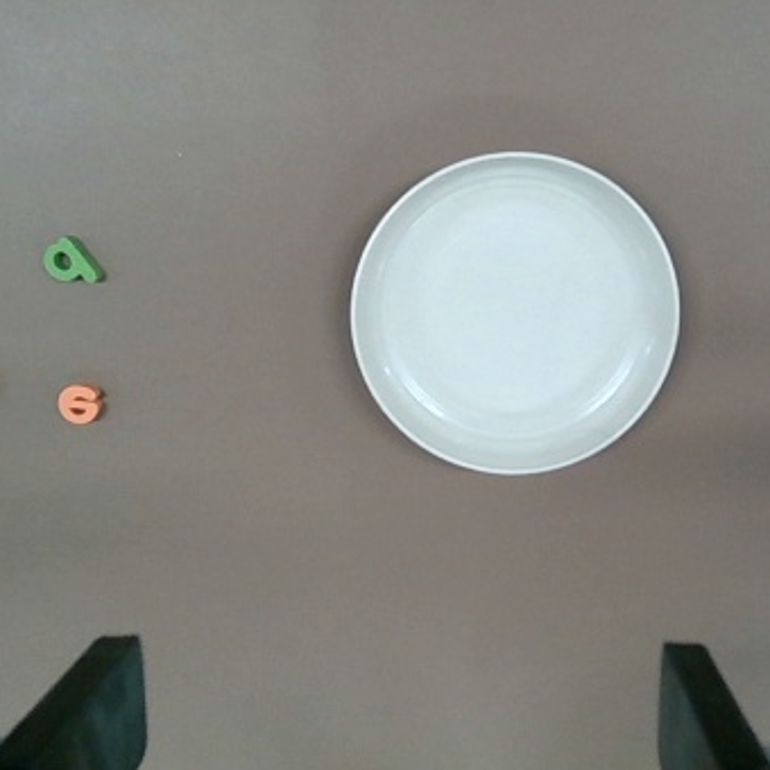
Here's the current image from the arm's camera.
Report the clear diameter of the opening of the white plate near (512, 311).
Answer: 18.7 cm
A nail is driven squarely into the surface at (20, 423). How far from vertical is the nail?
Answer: 0°
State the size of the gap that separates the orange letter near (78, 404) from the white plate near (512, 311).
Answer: 17.0 cm
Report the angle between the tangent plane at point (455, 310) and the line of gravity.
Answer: 88°
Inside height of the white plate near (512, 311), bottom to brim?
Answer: 1.9 cm
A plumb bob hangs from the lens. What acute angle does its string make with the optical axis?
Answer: 16°
